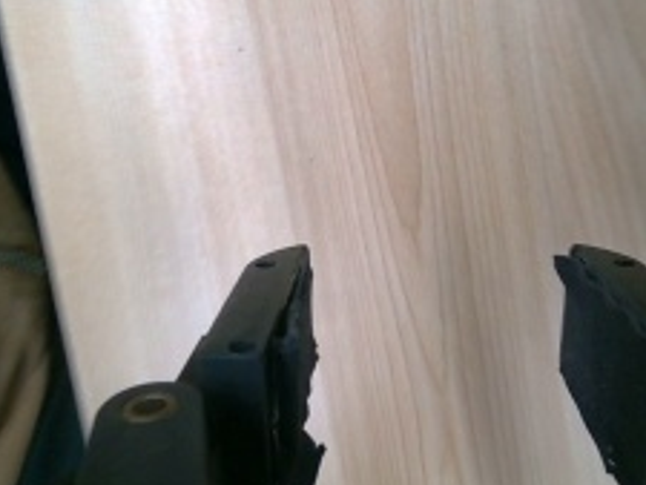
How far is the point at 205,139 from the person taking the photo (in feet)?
0.69

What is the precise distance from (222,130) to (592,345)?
0.15 metres

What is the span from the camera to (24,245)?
0.866ft

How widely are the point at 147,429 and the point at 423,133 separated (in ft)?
0.51

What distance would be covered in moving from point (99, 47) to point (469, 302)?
14.9 cm

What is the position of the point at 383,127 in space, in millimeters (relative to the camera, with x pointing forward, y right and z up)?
(202, 20, 37)

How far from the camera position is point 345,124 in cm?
20.4

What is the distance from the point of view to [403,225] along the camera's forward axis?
202mm

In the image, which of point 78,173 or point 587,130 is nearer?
point 587,130

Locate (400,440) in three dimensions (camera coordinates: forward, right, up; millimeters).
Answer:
(203, 26, -65)

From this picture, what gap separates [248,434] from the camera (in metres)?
0.07

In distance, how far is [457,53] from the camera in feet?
0.65

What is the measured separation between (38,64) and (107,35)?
0.03 m

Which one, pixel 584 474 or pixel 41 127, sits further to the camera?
pixel 41 127

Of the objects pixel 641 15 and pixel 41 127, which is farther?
pixel 41 127

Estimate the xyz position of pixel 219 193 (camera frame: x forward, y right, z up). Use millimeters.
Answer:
(210, -33, 16)

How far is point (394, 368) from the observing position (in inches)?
7.98

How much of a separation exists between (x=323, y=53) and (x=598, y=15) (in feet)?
0.29

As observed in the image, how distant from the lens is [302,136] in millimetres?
206

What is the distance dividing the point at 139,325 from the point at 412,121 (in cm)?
11.2

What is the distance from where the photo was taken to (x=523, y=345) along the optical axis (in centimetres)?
19.7
